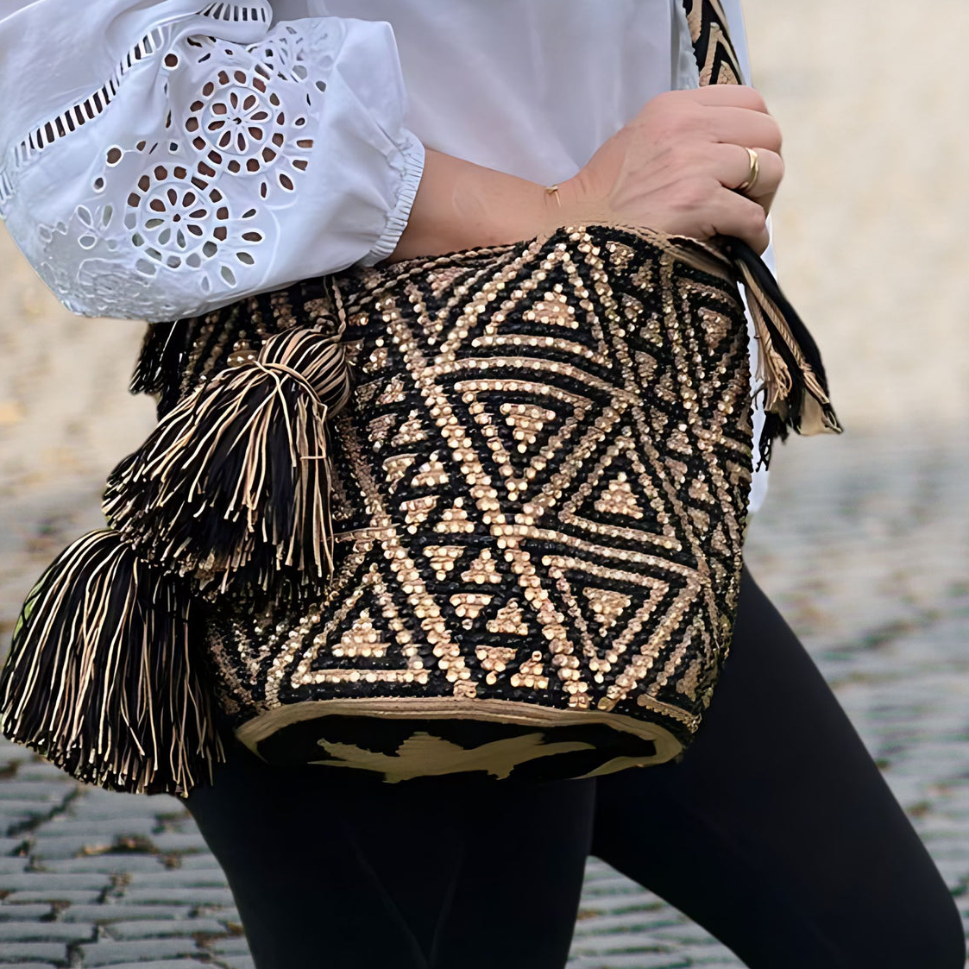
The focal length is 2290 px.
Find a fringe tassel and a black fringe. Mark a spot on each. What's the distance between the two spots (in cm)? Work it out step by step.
Fringe tassel: at (242, 476), depth ≈ 107.2 cm
Black fringe: at (111, 674), depth ≈ 111.6 cm
Offset in the image plane ≈ 11.8 cm
Depth offset = 111.6 − 107.2 = 4.4 cm
Distance = √(offset in the image plane² + depth offset²) = √(11.8² + 4.4²) = 12.6 cm
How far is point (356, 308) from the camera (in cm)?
110.5
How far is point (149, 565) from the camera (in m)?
1.122
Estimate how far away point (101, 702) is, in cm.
111.9
